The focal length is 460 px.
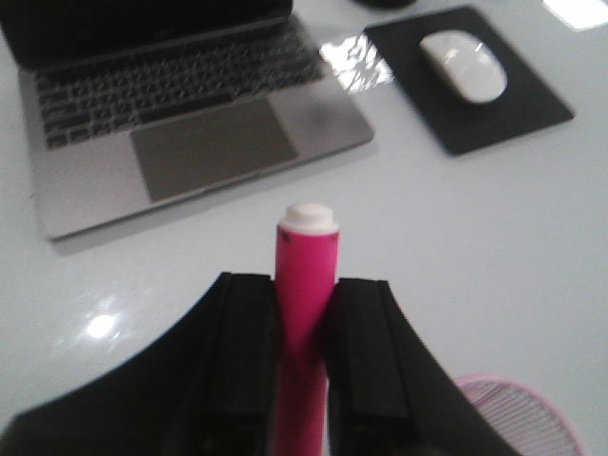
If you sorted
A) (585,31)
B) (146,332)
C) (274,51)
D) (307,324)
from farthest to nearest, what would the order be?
(585,31) > (274,51) > (146,332) > (307,324)

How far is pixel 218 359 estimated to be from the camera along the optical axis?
85 mm

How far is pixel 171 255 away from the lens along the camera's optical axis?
37.6cm

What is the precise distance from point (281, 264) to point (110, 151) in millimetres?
362

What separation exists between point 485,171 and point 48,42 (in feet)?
1.47

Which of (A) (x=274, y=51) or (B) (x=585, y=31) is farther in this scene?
(B) (x=585, y=31)

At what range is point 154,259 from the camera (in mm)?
373

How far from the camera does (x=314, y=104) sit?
47.7cm

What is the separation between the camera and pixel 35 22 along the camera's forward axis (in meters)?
0.45

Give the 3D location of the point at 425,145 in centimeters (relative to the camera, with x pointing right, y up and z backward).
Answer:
(12.0, 6.1, -46.7)

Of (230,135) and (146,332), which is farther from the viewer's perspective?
(230,135)

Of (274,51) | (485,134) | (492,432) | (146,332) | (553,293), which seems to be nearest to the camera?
(492,432)

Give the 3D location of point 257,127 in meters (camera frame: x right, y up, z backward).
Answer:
(-0.045, 0.077, -0.451)

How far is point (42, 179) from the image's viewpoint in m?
0.40

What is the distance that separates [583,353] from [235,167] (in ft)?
1.04

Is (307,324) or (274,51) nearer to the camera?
(307,324)

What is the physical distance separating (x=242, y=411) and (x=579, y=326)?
376mm

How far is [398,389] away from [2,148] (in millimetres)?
458

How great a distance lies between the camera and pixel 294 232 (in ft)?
0.34

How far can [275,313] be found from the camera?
4.20 inches

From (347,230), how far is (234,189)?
0.353 feet

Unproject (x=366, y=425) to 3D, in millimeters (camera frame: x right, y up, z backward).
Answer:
(10, -34, -73)

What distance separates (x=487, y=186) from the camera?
442mm
